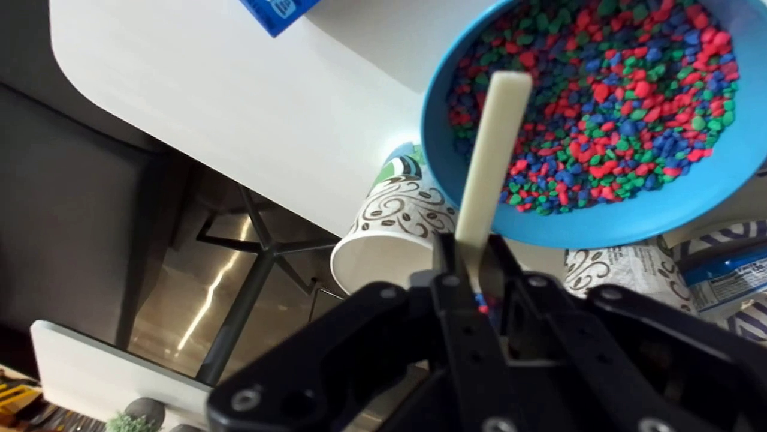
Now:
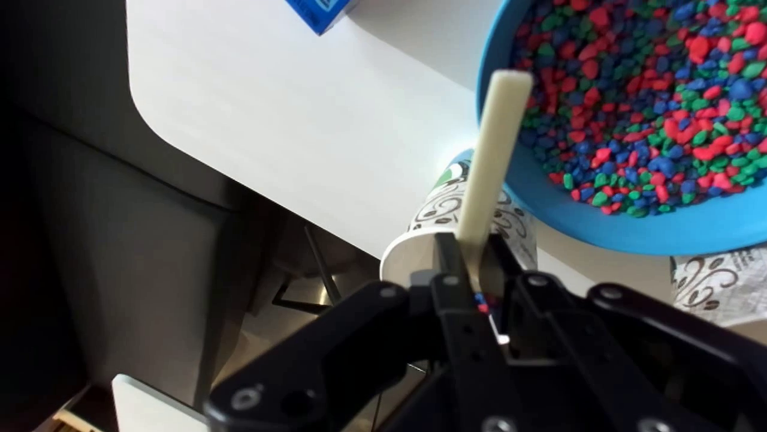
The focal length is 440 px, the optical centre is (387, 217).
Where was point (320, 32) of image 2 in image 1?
[274, 35]
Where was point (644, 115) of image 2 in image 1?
[555, 135]
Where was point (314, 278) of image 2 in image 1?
[239, 214]
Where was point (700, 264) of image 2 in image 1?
[585, 255]
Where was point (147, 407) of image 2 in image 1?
[71, 351]
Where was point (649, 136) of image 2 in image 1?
[558, 152]
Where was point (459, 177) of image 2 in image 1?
[401, 176]
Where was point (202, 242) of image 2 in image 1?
[121, 184]
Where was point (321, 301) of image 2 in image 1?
[244, 236]
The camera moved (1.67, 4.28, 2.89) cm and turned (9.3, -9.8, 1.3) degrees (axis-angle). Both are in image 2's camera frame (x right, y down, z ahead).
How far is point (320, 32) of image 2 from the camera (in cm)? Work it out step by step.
In image 1: (274, 35)
Lens distortion: small
With the camera's turn undone = (274, 35) rotated by (-9.3, 9.8, -1.3) degrees = (352, 119)
Parallax in y = 119 - 32 = 87 px
Pixels from centre = 119 - 217 = -98 px
Depth = (focal length * move down - pixels from centre * move ahead) / parallax = (440 * 4.28 - (-98) * 2.89) / 87 = (1883.2 - (-283.22)) / 87 = 2166.42 / 87 = 24.9 cm
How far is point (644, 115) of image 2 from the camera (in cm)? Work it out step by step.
In image 1: (555, 135)
Lens distortion: small
With the camera's turn undone = (555, 135) rotated by (-9.3, 9.8, -1.3) degrees = (643, 199)
Parallax in y = 199 - 115 = 84 px
Pixels from centre = 199 - 217 = -18 px
Depth = (focal length * move down - pixels from centre * move ahead) / parallax = (440 * 4.28 - (-18) * 2.89) / 84 = (1883.2 - (-52.02)) / 84 = 1935.22 / 84 = 23.0 cm
